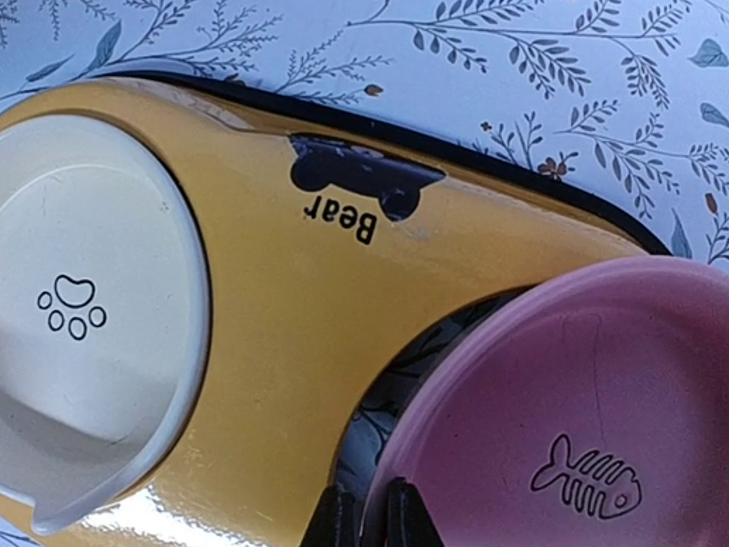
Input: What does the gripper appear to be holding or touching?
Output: Its dark tips appear to be gripping the rim of the pink bowl.
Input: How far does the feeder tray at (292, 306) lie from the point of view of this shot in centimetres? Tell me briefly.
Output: Close to 12.7 centimetres.
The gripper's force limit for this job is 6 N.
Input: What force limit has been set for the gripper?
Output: The force limit is 6 N.
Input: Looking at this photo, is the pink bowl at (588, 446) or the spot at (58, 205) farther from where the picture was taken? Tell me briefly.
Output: The spot at (58, 205), it's more distant.
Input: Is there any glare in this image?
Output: Yes, there is a bright patch of glare near the bottom left.
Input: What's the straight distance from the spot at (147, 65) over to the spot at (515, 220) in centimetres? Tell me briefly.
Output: approx 16.9 centimetres
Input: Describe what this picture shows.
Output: A yellow pet feeder with a white bowl and a pink bowl sits on a surface with a leafy print, with dark gripper tips at the bottom edge.
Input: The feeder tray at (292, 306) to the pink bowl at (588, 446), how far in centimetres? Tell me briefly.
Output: roughly 9.3 centimetres
